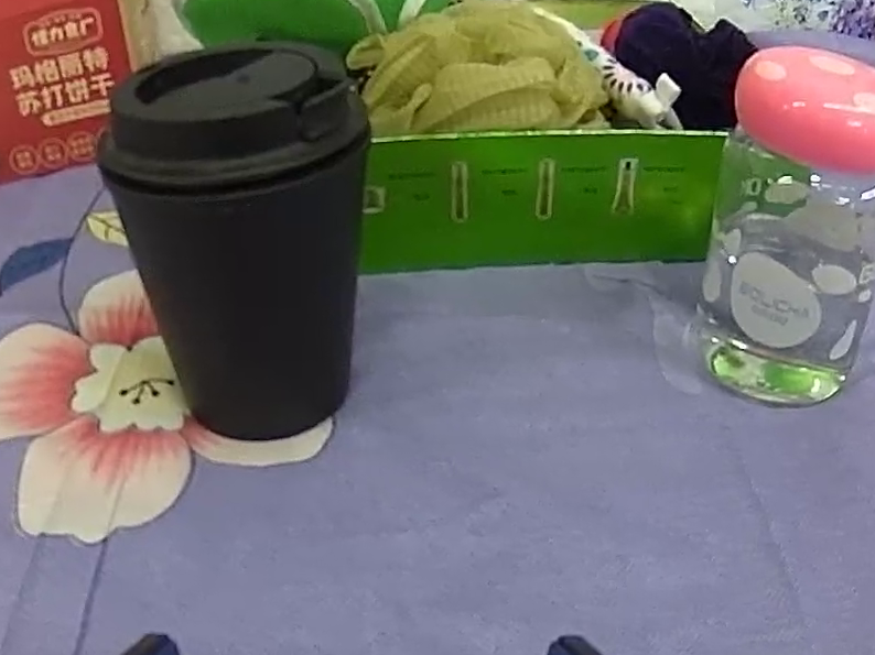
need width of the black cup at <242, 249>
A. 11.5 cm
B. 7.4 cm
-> B.
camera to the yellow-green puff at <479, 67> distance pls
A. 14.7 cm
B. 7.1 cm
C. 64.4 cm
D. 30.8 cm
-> D.
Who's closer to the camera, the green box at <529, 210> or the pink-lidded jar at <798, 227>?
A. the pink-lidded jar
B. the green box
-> A.
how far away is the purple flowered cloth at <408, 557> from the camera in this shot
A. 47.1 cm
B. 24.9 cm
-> B.
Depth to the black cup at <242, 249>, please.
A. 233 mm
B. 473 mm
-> A.
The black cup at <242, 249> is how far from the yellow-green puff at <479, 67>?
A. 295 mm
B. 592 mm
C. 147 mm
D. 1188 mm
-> C.
